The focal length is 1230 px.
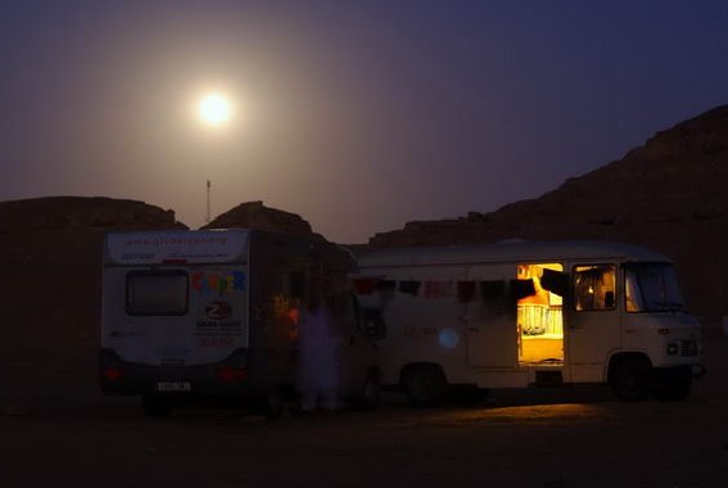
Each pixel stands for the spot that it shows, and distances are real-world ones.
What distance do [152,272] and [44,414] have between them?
11.3ft

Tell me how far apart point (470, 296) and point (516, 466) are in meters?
9.19

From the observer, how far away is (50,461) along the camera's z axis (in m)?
13.0

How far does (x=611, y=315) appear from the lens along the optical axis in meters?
20.1

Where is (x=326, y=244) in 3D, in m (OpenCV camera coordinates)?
(-0.59, 0.01, 19.48)

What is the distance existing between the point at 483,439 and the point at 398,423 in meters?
3.13

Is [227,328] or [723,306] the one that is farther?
[723,306]

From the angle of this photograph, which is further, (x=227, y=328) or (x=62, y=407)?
(x=62, y=407)

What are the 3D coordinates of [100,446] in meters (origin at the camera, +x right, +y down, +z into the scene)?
(-3.09, 2.38, 14.40)

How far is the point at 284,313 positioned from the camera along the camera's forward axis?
1769 centimetres

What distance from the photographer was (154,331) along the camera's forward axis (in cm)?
1723

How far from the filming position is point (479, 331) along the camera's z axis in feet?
68.8

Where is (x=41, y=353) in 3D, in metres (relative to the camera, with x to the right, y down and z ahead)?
(-11.85, 4.04, 44.96)

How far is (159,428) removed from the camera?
55.2 ft

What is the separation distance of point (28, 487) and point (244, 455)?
3.01 metres

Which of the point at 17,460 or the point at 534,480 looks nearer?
the point at 534,480

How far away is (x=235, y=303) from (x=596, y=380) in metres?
6.71

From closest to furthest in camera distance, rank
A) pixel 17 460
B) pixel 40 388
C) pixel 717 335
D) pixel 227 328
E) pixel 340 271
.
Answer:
pixel 17 460
pixel 227 328
pixel 340 271
pixel 40 388
pixel 717 335

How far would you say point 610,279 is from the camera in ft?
66.4

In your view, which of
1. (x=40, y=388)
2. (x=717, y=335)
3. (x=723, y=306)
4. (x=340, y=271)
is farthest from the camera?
(x=723, y=306)

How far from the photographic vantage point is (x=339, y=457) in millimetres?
13122

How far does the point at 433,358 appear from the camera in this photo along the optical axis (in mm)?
21345

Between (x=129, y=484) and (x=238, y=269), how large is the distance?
5908 mm
